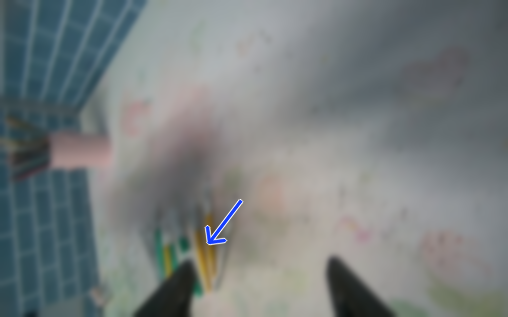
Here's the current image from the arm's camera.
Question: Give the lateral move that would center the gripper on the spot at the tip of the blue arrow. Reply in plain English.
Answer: Something like 73 millimetres to the left.

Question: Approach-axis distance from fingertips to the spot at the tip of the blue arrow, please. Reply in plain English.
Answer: 136 millimetres in the pointing direction.

